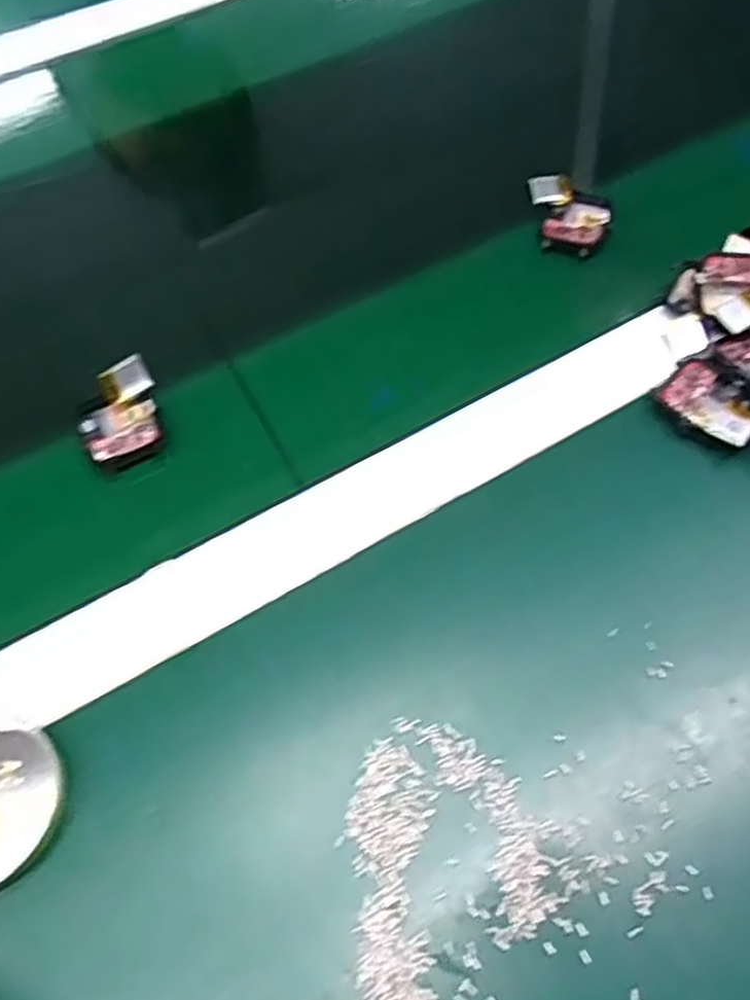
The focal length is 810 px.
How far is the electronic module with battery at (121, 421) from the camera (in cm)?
40.3
